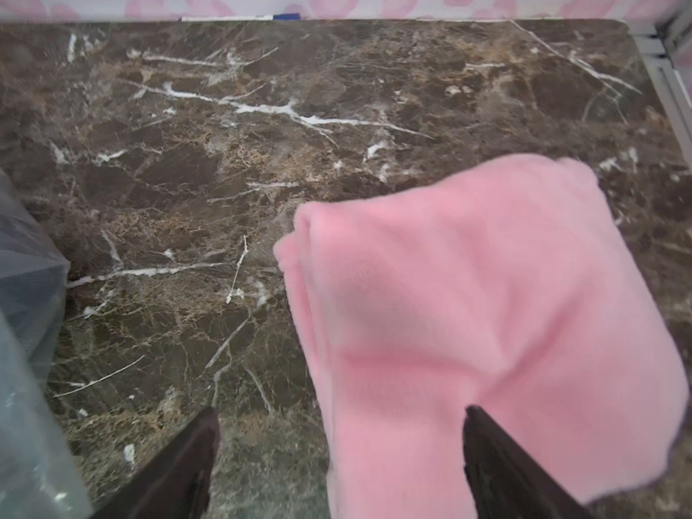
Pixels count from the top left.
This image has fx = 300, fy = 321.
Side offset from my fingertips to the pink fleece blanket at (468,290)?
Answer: 7.7 centimetres right
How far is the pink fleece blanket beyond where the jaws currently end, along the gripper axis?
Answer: approximately 9.0 centimetres
